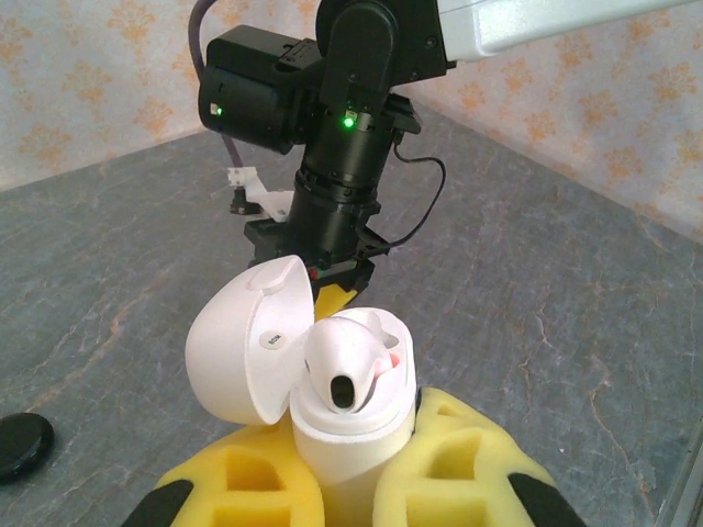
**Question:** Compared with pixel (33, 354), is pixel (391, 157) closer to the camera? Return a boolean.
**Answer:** False

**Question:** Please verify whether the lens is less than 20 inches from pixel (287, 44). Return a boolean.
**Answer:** True

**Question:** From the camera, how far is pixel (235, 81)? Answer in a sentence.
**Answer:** Along the camera's viewing axis, pixel (235, 81) is 11 inches out.

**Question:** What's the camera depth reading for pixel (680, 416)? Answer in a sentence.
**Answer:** Measured from the camera, pixel (680, 416) is 16 inches away.

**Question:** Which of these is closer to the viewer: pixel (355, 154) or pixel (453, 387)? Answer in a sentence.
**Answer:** In this photo, of pixel (355, 154) and pixel (453, 387), the one closer to the camera is pixel (355, 154).

